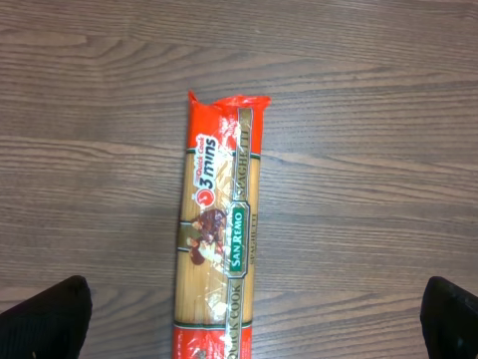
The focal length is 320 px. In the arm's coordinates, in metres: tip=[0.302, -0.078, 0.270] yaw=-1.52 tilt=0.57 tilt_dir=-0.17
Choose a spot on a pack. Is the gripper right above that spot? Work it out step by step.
Pack: pixel (221, 229)
Where the gripper would land: (217, 235)
Offset right in the picture ≈ 0.004 m
Offset up in the picture ≈ 0.006 m
Picture right, in the arm's axes = (cos(yaw), sin(yaw)) = (cos(-1.52), sin(-1.52)) = (0.051, -0.999)
Picture up, in the arm's axes = (-sin(yaw), cos(yaw)) = (0.999, 0.051)
Move = offset right × picture right + offset up × picture up = 0.004 × (0.051, -0.999) + 0.006 × (0.999, 0.051) = (0.006, -0.004) m
New position = tip + move = (0.302, -0.078) + (0.006, -0.004) = (0.308, -0.082) m
Length of the move = √(0.006² + (-0.004)²) = 0.007 m
Lined up (within 0.02 m)? 0.007 < 0.02, so yes
